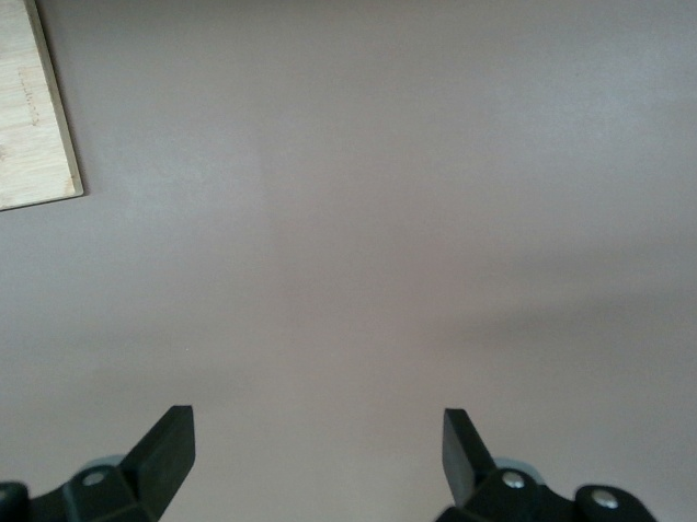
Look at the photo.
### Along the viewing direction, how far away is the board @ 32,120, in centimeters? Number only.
50.9

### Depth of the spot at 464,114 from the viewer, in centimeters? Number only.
49.7

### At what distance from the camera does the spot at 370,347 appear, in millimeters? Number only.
545

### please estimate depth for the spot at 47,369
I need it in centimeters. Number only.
57.3

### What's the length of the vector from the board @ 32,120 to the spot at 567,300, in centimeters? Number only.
68.8

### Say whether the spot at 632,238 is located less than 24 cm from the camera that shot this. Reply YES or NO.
NO

